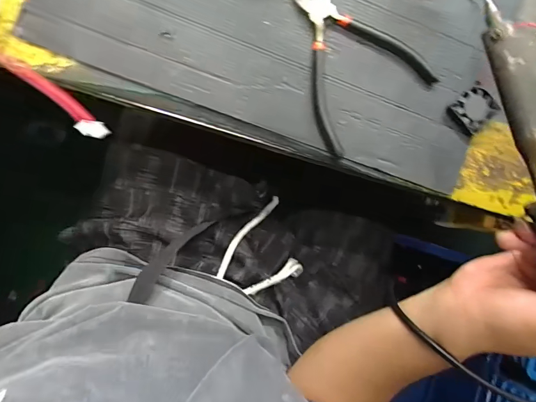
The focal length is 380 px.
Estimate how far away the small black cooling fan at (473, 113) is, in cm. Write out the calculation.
Edge pixels: (455, 125), (490, 94)
Actual span ≈ 4.6 cm
Apparent span = √((490 - 455)² + (125 - 94)²) = 47 px
Depth = focal length × actual span / apparent span = 380 × 4.6 / 47 = 37.2 cm
